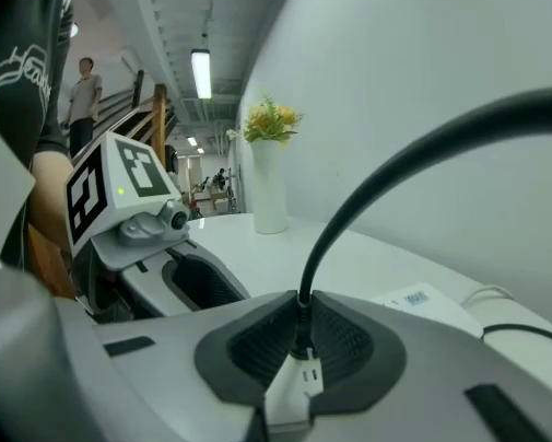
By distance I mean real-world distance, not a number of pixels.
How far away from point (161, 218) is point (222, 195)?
3.90 m

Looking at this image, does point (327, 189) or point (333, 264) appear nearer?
point (333, 264)

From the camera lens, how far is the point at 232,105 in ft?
9.73

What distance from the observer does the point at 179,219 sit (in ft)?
0.49

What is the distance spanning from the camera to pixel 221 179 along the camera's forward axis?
366.1 cm

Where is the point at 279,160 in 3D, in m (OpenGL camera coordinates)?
(0.006, 0.153, -0.401)

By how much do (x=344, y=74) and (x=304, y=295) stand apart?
57.7 cm

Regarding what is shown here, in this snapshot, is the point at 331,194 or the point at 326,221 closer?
the point at 331,194

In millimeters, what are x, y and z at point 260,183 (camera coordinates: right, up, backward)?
(-40, 96, -418)

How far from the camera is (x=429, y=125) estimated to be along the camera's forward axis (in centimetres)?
19.4

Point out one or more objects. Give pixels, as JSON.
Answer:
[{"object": "black cable", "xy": [389, 167]}]

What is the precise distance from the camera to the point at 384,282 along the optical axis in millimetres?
204

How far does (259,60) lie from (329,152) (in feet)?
5.42

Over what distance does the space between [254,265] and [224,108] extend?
3864 millimetres

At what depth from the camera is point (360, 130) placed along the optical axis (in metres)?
0.36

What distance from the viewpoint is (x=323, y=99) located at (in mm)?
485

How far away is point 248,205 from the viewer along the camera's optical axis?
2.56m
